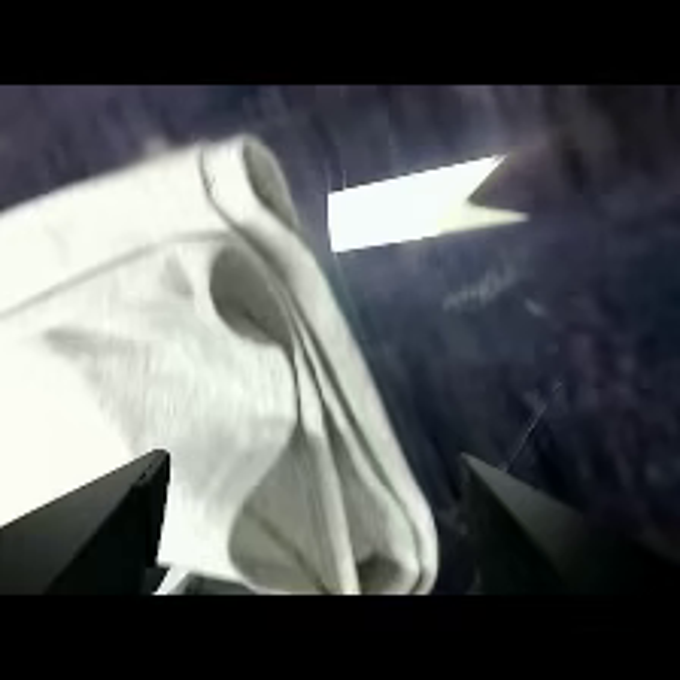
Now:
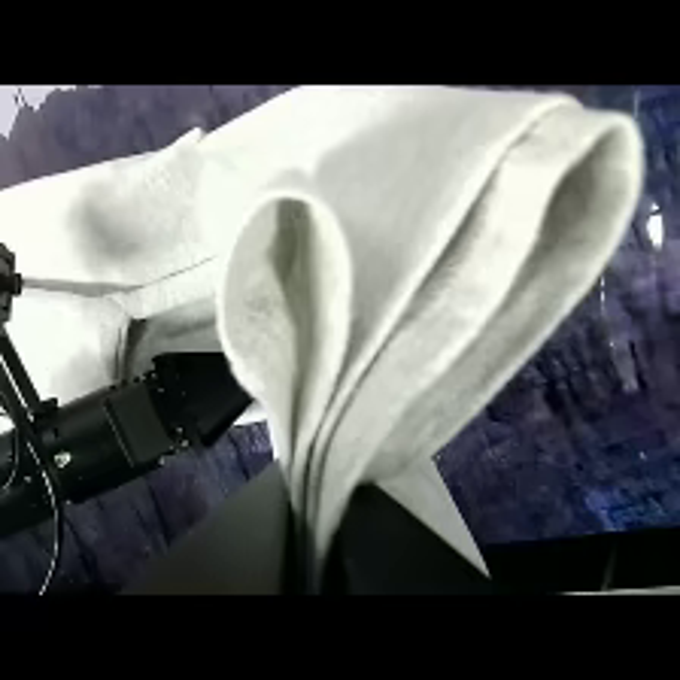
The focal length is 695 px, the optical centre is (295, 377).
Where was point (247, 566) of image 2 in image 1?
on the gripper
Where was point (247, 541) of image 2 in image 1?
on the gripper
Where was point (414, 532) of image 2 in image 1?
on the gripper
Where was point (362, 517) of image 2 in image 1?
on the gripper
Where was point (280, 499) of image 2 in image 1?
on the gripper
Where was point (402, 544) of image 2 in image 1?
on the gripper
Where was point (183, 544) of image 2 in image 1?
on the gripper
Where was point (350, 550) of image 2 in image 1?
on the gripper
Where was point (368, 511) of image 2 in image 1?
on the gripper
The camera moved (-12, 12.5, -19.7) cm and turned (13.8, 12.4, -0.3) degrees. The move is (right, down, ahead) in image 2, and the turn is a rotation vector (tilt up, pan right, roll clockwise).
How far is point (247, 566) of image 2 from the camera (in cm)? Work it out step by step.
Same point in image 1: it moves with the camera, so can't triangulate
Depth by eye ≈ 10.5 cm
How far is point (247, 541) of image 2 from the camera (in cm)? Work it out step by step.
Same point in image 1: it moves with the camera, so can't triangulate
Depth by eye ≈ 11.3 cm
